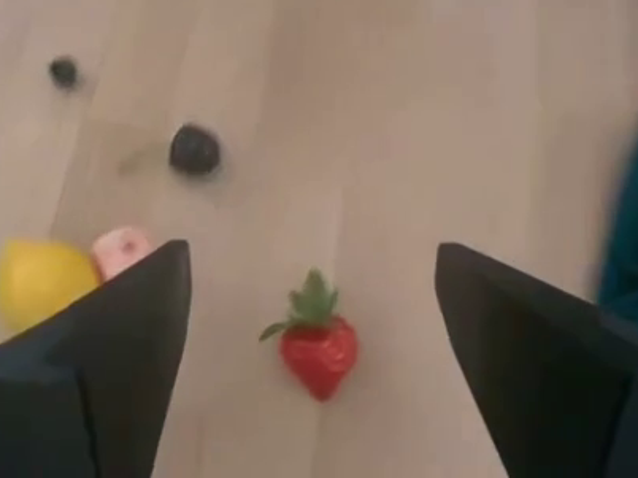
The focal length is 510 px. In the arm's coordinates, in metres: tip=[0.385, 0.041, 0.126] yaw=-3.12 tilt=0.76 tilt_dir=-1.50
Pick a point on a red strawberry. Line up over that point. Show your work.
Red strawberry: pixel (318, 351)
Spot straight below the gripper: (293, 334)
Gap right in the picture ≈ 0.009 m
Gap up in the picture ≈ -0.006 m
Picture right, in the arm's axes = (cos(yaw), sin(yaw)) = (cos(-3.12), sin(-3.12)) = (-1.000, -0.022)
Picture up, in the arm's axes = (-sin(yaw), cos(yaw)) = (0.022, -1.000)
Move = gap right * picture right + gap up * picture up = 0.009 * (-1.000, -0.022) + (-0.006) * (0.022, -1.000) = (-0.009, 0.006) m
New position = tip + move = (0.385, 0.041) + (-0.009, 0.006) = (0.376, 0.047) m
Distance to move = sqrt((-0.009)^2 + 0.006^2) = 0.011 m
Already lined up (within 0.02 m)? 0.011 < 0.02, so yes
